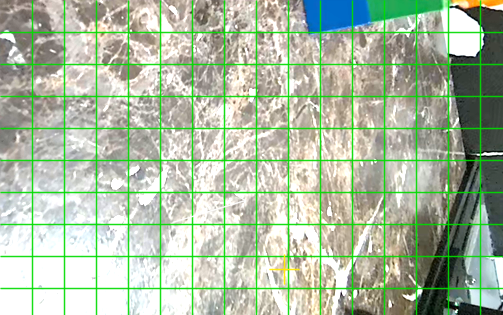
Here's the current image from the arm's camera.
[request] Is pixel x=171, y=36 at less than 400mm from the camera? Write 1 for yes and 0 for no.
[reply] 1
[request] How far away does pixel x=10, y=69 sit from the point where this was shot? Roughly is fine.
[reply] roughly 120mm
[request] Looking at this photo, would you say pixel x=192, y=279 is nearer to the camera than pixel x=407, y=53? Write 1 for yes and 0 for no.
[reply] 1
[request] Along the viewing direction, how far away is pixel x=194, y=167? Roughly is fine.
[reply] roughly 196mm
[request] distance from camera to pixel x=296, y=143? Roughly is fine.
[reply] roughly 277mm
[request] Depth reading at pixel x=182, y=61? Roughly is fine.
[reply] roughly 189mm
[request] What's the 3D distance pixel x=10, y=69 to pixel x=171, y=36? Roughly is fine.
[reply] roughly 78mm
